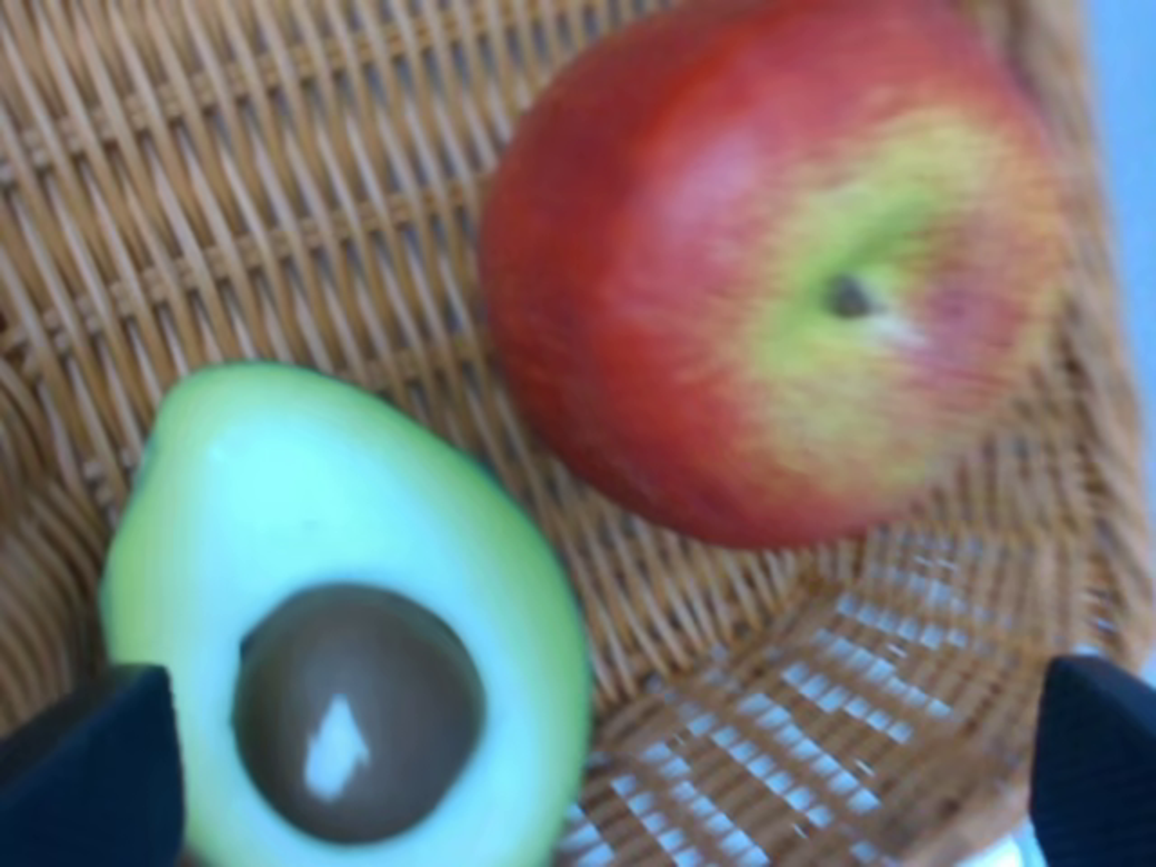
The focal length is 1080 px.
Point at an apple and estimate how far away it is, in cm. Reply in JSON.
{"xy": [777, 271], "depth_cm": 12.7}
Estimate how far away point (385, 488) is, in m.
0.142
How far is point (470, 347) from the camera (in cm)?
20.3
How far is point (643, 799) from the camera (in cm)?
20.8
